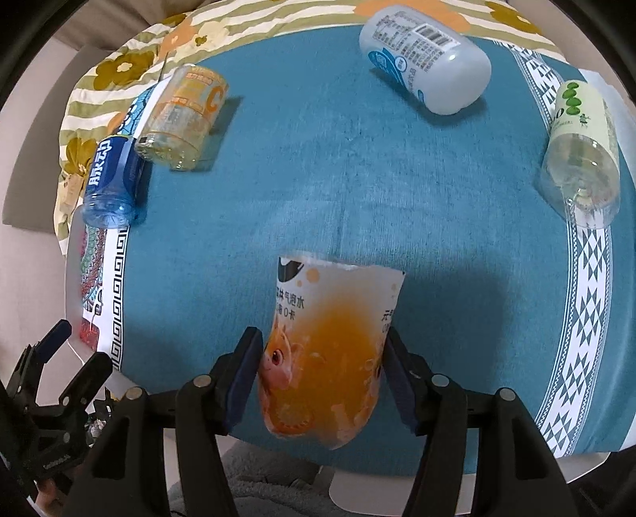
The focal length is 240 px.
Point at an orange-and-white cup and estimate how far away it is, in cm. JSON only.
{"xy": [330, 350], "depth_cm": 8.5}
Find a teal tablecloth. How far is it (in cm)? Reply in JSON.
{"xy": [318, 179], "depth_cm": 15.1}
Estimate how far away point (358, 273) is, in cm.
8.3
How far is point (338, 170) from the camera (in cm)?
14.8
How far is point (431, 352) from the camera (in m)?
0.13
